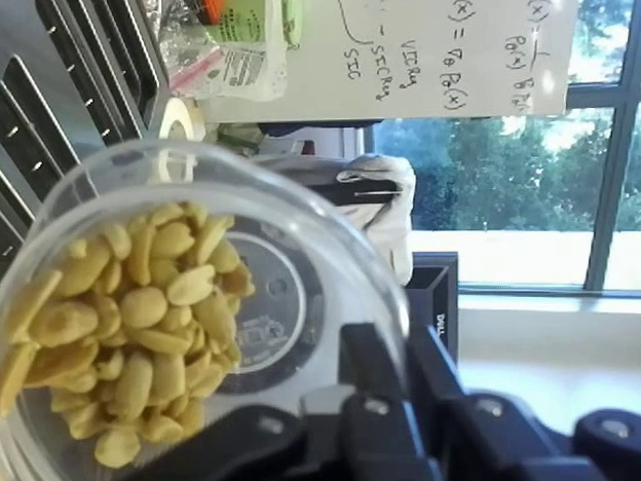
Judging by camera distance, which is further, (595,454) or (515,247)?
(515,247)

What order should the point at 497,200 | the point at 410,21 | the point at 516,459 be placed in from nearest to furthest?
the point at 516,459, the point at 410,21, the point at 497,200

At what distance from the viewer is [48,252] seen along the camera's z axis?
17.0cm

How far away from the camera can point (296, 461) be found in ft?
0.383

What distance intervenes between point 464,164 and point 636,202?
0.943 meters

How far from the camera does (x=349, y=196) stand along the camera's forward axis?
339.7cm

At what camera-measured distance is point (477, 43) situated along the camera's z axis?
1255 millimetres

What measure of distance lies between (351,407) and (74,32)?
0.980 feet

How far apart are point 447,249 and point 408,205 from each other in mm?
1183

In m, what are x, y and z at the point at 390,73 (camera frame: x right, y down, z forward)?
(0.111, -0.268, 1.247)

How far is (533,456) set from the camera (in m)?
0.111

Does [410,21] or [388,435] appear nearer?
[388,435]

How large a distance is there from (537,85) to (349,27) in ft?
1.155

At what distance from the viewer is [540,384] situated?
13.811ft

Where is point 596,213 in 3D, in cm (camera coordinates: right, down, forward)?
(153.1, -14.6, 438.1)

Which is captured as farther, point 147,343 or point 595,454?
point 147,343

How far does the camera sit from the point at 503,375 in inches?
168.50

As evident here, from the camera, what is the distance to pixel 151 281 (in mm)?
179

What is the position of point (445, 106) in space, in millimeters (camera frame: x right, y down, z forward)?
(205, -222, 1294)

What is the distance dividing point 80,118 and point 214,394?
21.8 cm

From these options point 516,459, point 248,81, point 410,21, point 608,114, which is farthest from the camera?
point 608,114

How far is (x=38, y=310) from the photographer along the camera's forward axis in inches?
6.60

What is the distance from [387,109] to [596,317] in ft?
11.306
